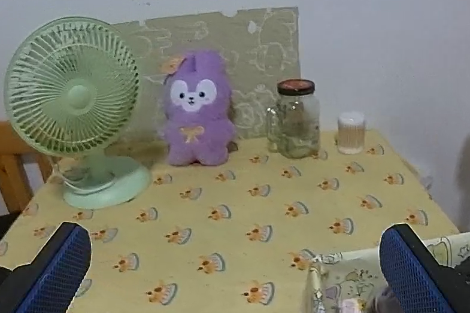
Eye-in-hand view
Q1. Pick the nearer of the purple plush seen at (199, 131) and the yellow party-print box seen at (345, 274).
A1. the yellow party-print box

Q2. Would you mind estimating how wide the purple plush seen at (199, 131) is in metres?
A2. approximately 0.123 meters

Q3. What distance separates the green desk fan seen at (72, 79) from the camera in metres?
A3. approximately 0.481 meters

